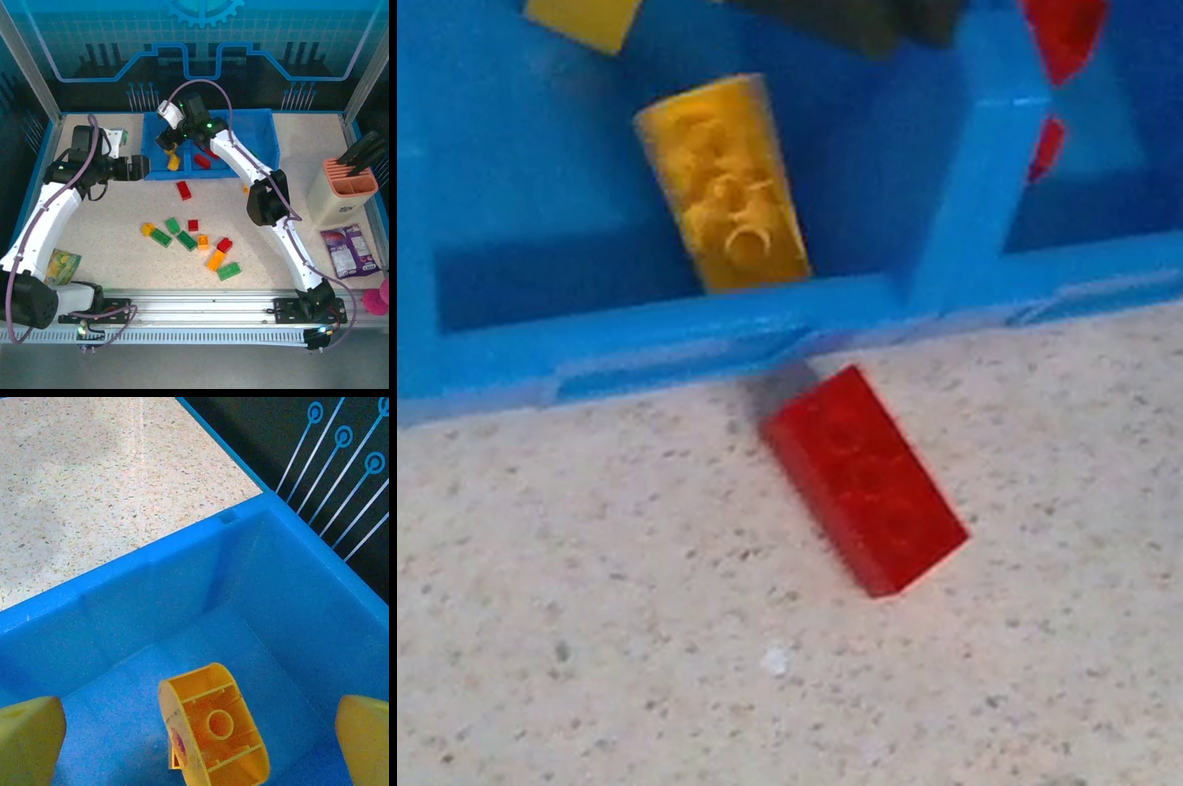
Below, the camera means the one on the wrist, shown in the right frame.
Q1. Depth of the long brick at column 720, row 184 from the viewer? Give it in cm.
A1. About 32.3 centimetres

Q2. Tell me the distance from the viewpoint to the spot at pixel column 1077, row 402. Give it in cm.
A2. About 40.1 centimetres

Q3. What's the depth to the spot at pixel column 890, row 86? Give it in cm.
A3. About 30.9 centimetres

Q4. From the long brick at column 720, row 184, how far is the spot at pixel column 727, row 225? Give it in cm.
A4. About 1.2 centimetres

Q5. Tell me if the spot at pixel column 727, row 225 is nearer to the camera than 50 centimetres. True or false?
A5. True

Q6. Taking depth into account, what's the distance between the spot at pixel column 890, row 86 and the spot at pixel column 1077, row 402? Give it in cm.
A6. About 14.6 centimetres

